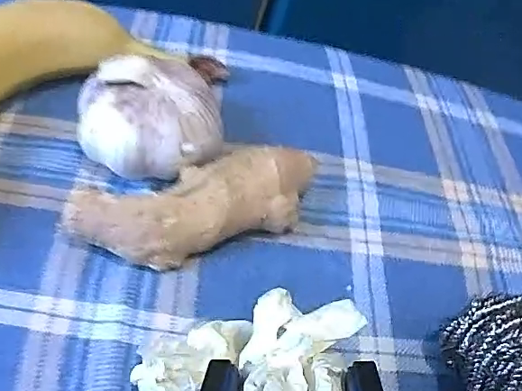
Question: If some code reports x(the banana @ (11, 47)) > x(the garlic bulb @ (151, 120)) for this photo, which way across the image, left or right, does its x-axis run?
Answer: Left.

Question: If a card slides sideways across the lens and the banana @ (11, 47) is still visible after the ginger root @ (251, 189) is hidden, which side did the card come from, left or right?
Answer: Right.

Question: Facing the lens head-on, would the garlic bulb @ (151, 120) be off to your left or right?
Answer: Right.

